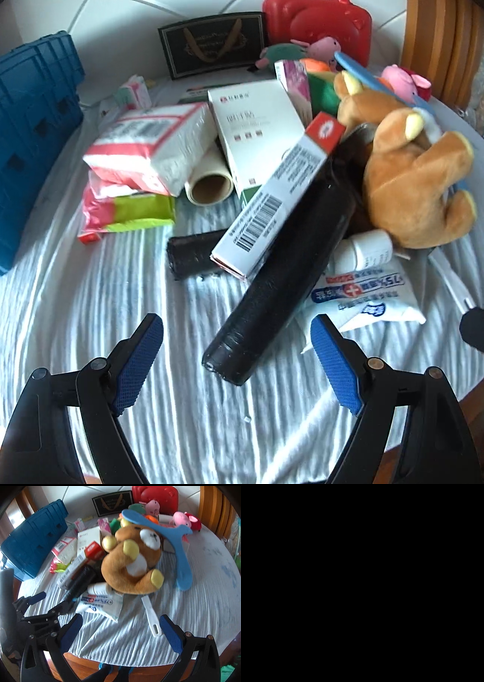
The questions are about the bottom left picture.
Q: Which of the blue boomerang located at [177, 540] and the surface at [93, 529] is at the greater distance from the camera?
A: The surface at [93, 529].
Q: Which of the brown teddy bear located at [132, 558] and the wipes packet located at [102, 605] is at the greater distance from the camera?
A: The wipes packet.
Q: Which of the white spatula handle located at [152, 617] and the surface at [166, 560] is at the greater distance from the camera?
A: The surface at [166, 560].
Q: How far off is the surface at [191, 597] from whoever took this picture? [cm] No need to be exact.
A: About 18 cm.
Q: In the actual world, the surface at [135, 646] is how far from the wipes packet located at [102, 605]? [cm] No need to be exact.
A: About 12 cm.
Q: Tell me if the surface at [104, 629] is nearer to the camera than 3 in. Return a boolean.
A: False
